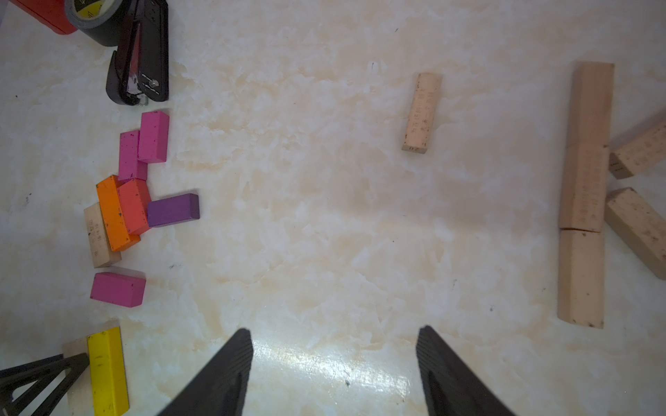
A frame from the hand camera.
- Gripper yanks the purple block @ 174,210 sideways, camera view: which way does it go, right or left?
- right
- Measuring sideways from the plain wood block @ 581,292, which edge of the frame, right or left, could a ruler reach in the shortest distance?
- right
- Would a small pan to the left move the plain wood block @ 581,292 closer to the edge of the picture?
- yes
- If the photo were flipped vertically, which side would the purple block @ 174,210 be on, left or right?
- left
